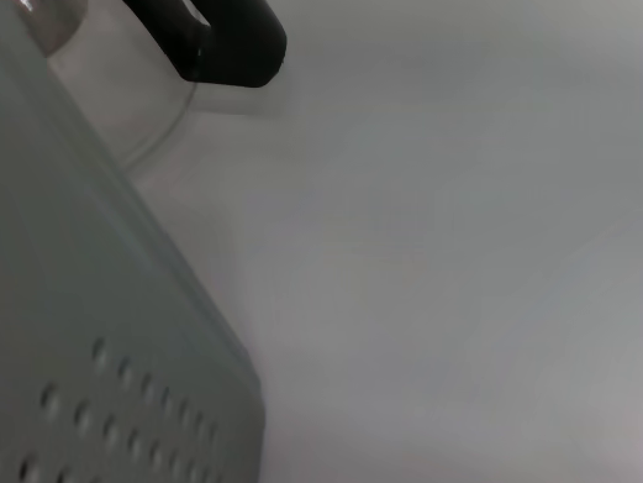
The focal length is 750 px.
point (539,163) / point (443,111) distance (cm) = 4
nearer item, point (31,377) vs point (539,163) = point (31,377)
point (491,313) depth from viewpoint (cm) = 23
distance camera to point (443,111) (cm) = 27
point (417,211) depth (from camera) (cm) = 25
